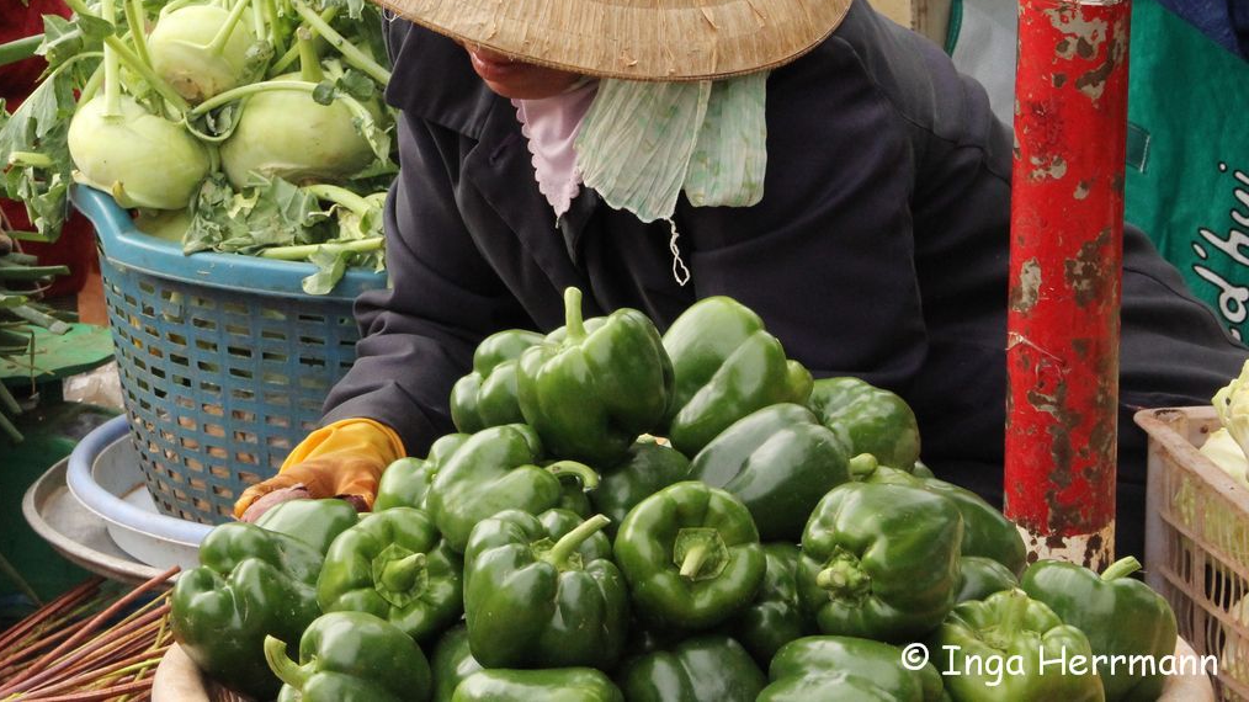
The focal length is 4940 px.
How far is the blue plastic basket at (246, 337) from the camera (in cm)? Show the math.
Edge pixels: (72, 193), (382, 285)
Real size ≈ 20.7 cm
Apparent size = √((382 - 72)² + (285 - 193)²) = 323 px
Depth = focal length × real size / apparent size = 4940 × 20.7 / 323 = 316.6 cm
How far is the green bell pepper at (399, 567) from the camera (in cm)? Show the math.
Edge pixels: (317, 580), (462, 580)
Real size ≈ 7.5 cm
Apparent size = 462 - 317 = 145 px
Depth = focal length × real size / apparent size = 4940 × 7.5 / 145 = 255.5 cm
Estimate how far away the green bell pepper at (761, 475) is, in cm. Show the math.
Edge pixels: (700, 451), (799, 538)
Real size ≈ 6.8 cm
Apparent size = √((799 - 700)² + (538 - 451)²) = 132 px
Depth = focal length × real size / apparent size = 4940 × 6.8 / 132 = 254.5 cm
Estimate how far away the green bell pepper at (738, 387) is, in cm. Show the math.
Edge pixels: (698, 304), (697, 453)
Real size ≈ 7.9 cm
Apparent size = √((698 - 697)² + (453 - 304)²) = 149 px
Depth = focal length × real size / apparent size = 4940 × 7.9 / 149 = 261.9 cm
